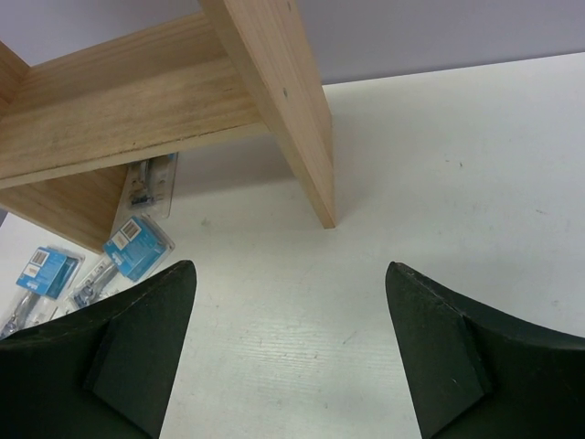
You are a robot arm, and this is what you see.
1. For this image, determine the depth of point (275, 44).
308 mm
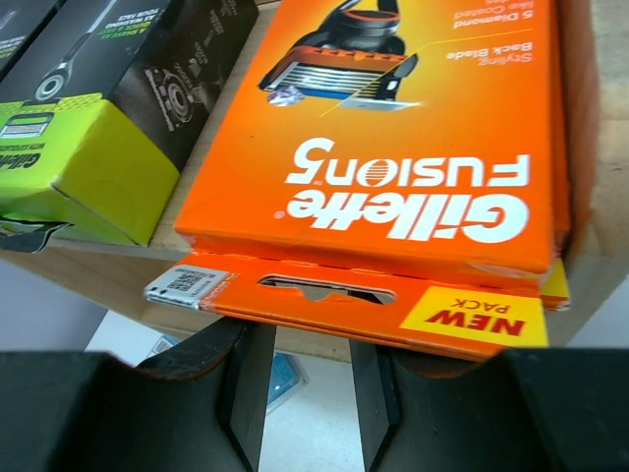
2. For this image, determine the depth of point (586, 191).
96 mm
